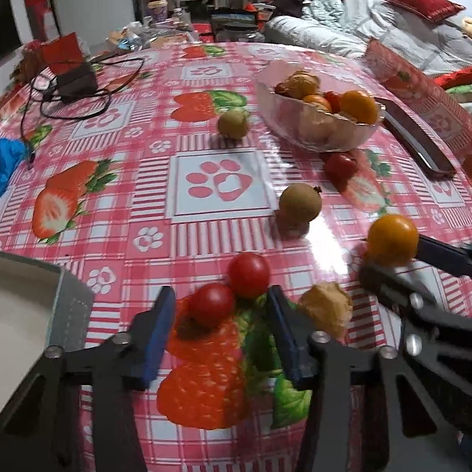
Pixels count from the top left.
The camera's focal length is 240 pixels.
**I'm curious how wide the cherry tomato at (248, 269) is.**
20 mm

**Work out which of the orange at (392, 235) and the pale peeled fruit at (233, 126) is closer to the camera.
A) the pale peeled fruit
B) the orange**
B) the orange

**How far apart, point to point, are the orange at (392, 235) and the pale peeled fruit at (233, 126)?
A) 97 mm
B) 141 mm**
B) 141 mm

